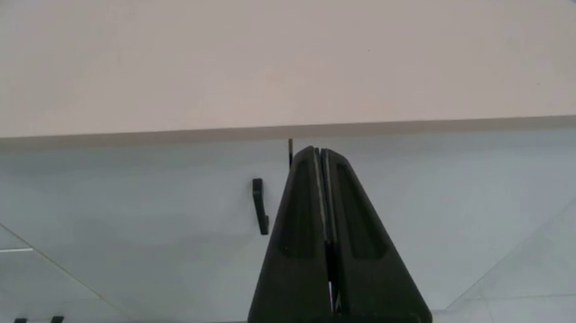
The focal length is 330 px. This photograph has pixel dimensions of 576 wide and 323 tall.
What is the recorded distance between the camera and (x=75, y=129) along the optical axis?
0.306 meters

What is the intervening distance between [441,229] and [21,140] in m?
0.520

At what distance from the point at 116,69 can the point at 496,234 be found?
0.569 metres

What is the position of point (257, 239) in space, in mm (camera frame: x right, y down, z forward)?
(-46, 121, 499)

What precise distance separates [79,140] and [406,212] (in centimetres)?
39.3

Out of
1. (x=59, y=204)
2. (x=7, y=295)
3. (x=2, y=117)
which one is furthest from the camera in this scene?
(x=7, y=295)

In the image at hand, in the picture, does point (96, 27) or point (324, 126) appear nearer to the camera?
point (324, 126)

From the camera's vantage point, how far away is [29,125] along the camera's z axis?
30.4 centimetres

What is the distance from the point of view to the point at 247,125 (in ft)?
1.017

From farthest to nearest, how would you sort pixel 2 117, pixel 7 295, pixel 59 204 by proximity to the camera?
pixel 7 295, pixel 59 204, pixel 2 117

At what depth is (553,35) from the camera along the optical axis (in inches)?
15.23

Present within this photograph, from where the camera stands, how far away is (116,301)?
0.660 meters

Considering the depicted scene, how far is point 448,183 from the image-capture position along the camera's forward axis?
0.386m

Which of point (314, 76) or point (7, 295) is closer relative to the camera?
point (314, 76)

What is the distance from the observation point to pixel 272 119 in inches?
12.29

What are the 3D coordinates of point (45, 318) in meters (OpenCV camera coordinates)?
(-0.543, 0.353, 0.727)

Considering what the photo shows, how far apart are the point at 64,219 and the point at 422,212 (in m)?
0.476

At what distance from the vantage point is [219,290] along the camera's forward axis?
637mm

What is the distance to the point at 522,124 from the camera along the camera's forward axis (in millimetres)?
309

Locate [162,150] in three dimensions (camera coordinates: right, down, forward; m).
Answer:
(-0.129, -0.011, 0.340)

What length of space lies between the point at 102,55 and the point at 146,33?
0.206 ft

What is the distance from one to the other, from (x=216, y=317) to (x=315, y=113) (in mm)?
650

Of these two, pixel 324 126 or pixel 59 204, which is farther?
pixel 59 204
